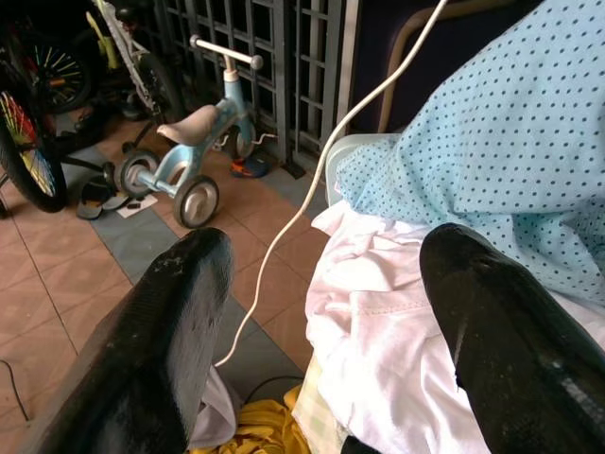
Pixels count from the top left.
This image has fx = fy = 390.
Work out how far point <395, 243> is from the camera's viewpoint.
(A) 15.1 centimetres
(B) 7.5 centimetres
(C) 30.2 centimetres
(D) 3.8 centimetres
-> C
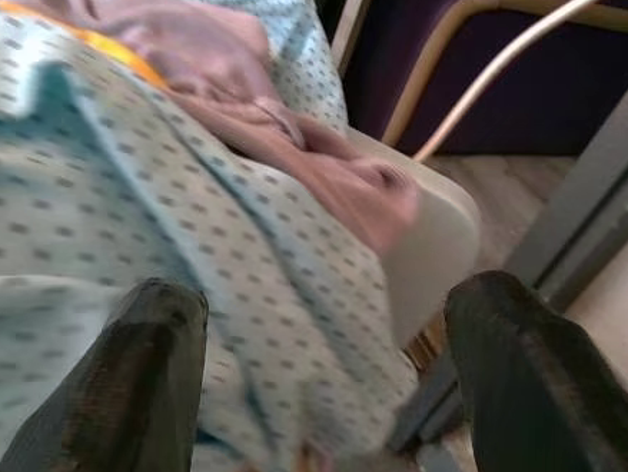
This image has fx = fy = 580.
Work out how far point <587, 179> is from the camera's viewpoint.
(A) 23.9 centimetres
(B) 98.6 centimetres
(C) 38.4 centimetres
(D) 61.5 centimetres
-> D
